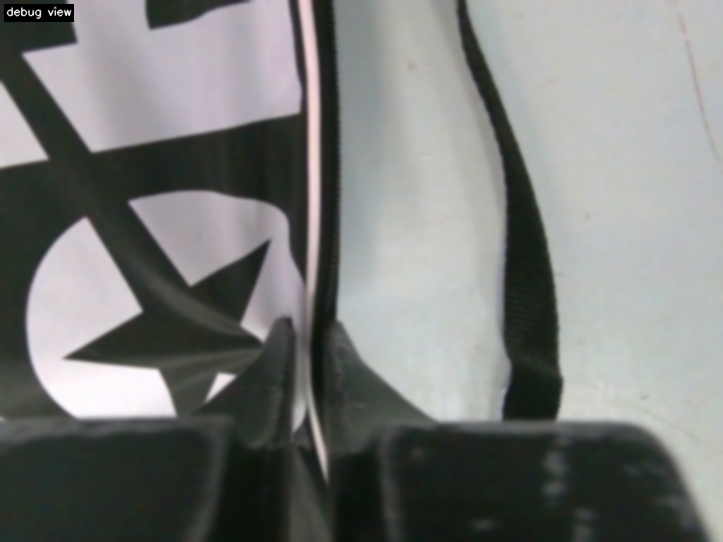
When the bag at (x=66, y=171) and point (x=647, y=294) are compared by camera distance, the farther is point (x=647, y=294).
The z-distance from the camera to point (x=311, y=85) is 12.7 cm.
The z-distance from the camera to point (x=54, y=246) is 13.9 cm.
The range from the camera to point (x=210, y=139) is 13.3 cm.
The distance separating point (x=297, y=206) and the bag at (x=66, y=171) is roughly 6.8 cm.
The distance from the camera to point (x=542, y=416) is 16.3 cm.
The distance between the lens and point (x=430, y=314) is 15.4 cm.
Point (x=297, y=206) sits 13.7 cm from the camera.
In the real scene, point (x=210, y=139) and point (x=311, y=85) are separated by 3.2 cm, point to point.
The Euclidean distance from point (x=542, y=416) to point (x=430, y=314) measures 5.1 cm.
